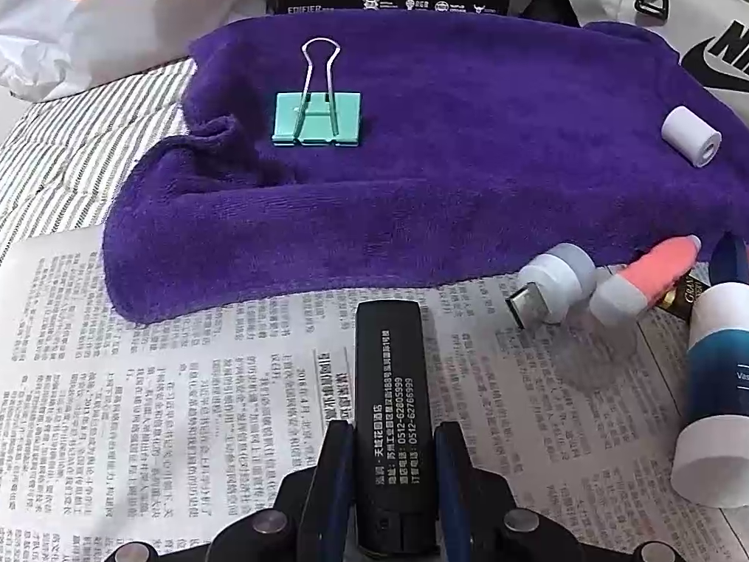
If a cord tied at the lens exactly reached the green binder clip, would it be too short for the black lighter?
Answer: no
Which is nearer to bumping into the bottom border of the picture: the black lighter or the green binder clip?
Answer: the black lighter
